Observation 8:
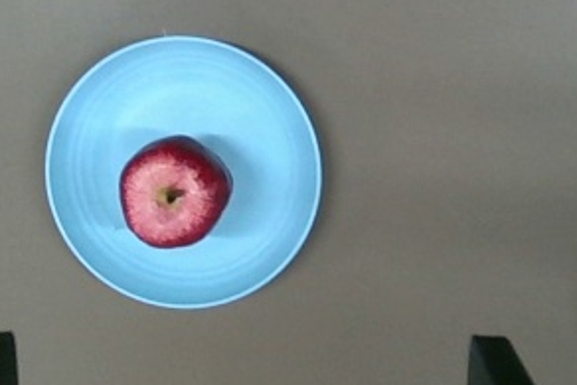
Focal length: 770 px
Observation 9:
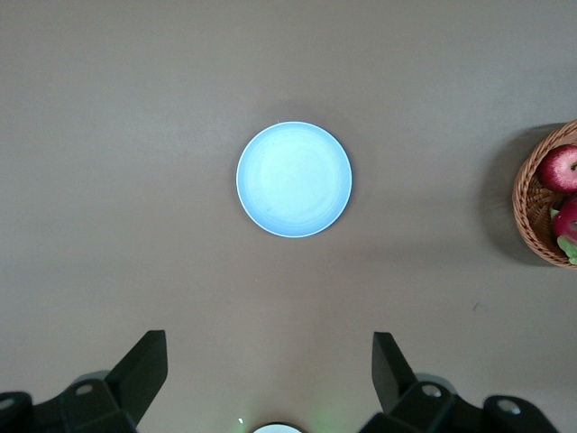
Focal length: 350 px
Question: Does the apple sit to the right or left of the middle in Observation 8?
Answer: left

